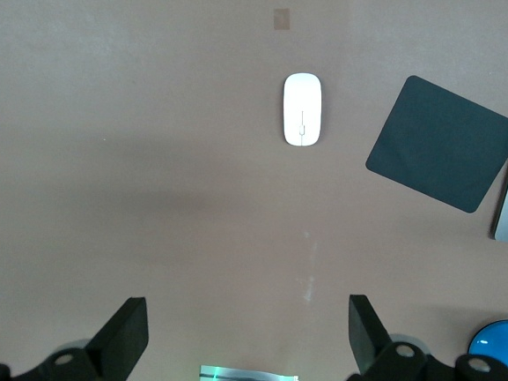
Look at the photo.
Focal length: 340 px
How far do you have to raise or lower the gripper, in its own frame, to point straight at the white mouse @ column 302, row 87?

Shift 160 millimeters up.

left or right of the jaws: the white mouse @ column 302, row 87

Confirmed: right.

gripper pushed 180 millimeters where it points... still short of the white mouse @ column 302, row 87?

yes

